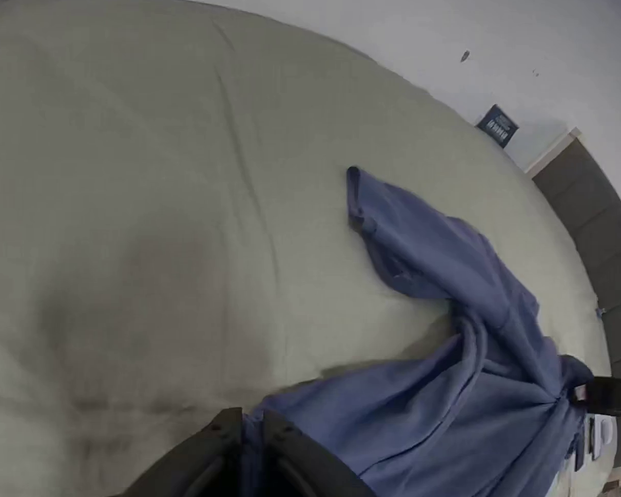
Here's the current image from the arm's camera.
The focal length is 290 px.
Give me the depth of the point at (210,187). Measure in millimetres. Just the number.
193
distance from camera to the point at (160,409), in millimetres? Just the number.
109
The point at (359,134) or the point at (239,354): which one is nearer the camera?
point at (239,354)
What's the depth to the point at (366,352), in millimetres? Just the number.
183
Could you estimate how far the point at (319,82) is from the camera, in millimetres? Just the number.
404
